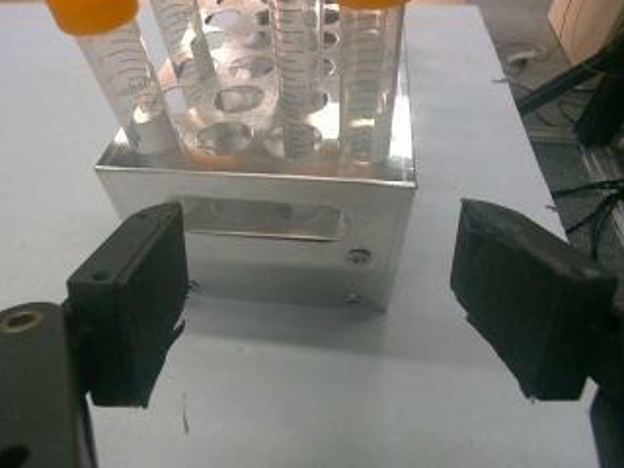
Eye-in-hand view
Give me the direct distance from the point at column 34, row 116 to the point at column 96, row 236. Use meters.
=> About 0.137 meters
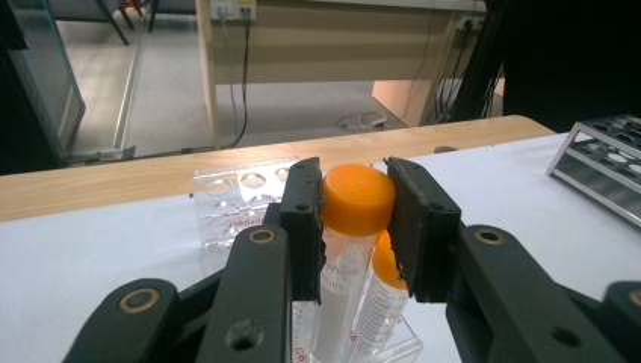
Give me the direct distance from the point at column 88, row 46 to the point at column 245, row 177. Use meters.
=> About 3.151 meters
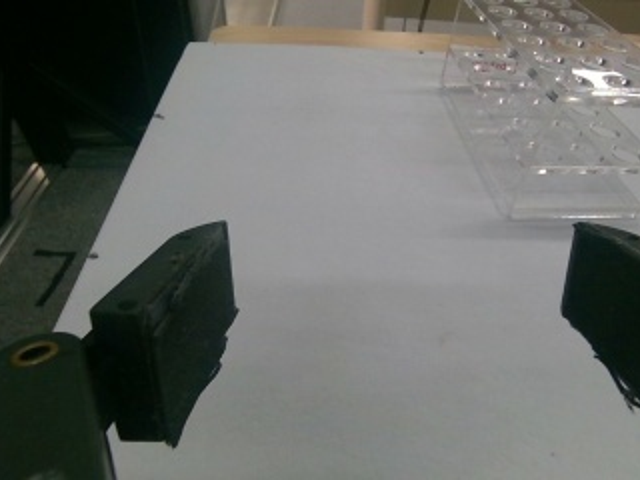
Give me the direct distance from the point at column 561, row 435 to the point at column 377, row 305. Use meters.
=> About 0.084 meters
